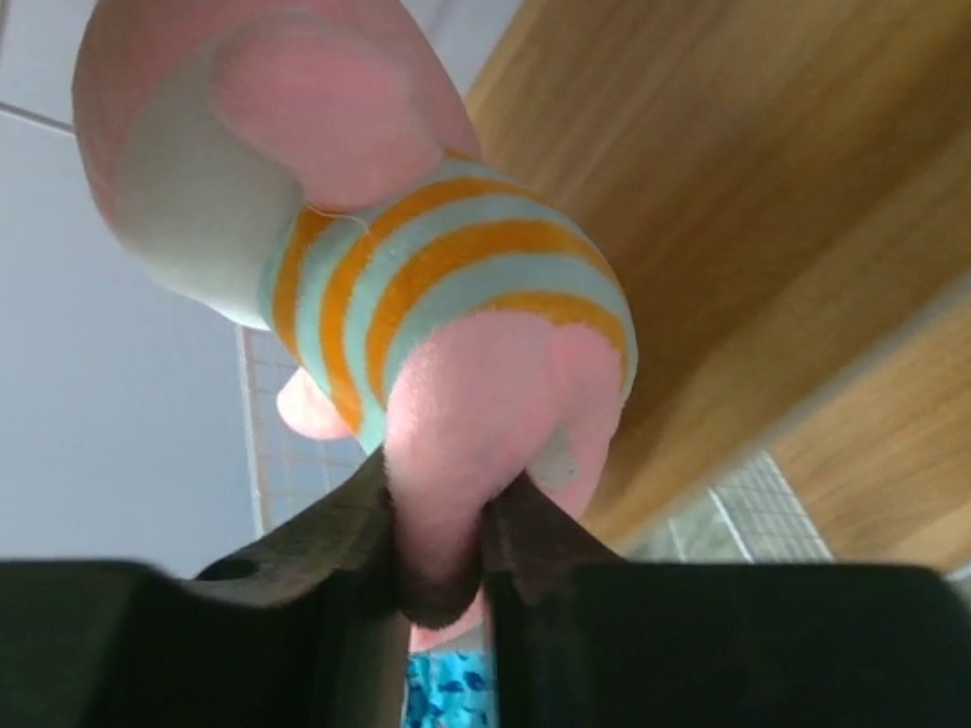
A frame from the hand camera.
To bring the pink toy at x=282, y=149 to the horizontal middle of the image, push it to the right.
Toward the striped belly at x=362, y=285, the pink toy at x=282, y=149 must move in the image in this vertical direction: down.
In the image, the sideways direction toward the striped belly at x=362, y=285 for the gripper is left.
